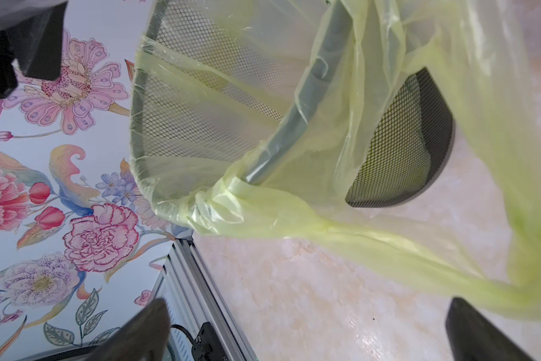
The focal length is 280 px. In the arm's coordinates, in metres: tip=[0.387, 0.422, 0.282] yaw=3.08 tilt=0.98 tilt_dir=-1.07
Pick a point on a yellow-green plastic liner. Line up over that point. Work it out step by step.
Yellow-green plastic liner: at (392, 248)
Going straight down, the gripper lands at: (468, 279)
Error right in the image ≈ 0.011 m, after correcting for the viewing angle (in raw pixels, the point is left of the landing spot)
Error up in the image ≈ 0.024 m
Image right, in the arm's axes = (cos(yaw), sin(yaw)) = (cos(3.08), sin(3.08)) = (-0.998, 0.062)
Image up, in the arm's axes = (-sin(yaw), cos(yaw)) = (-0.062, -0.998)
Move = error right × image right + error up × image up = 0.011 × (-0.998, 0.062) + 0.024 × (-0.062, -0.998) = (-0.012, -0.023) m
Target = tip + move = (0.387, 0.422) + (-0.012, -0.023) = (0.375, 0.399) m
Distance to move = √((-0.012)² + (-0.023)²) = 0.026 m
Lined up to begin with (within 0.02 m)? 0.026 ≥ 0.02, so no
